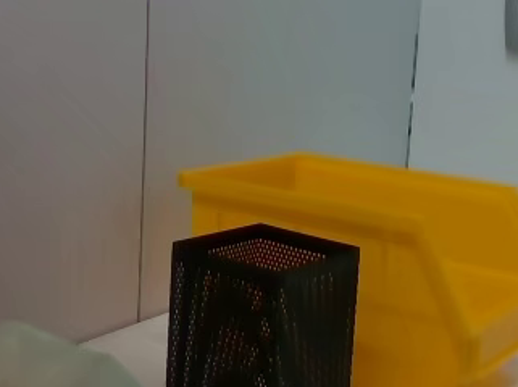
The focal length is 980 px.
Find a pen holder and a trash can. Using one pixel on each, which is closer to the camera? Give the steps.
Pen holder: at (259, 347), depth: about 47.7 cm
Trash can: at (380, 276), depth: about 57.6 cm
Depths: 47.7 < 57.6
Answer: pen holder
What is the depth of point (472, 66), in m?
1.001
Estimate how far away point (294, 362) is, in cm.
48.6
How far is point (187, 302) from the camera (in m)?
0.498
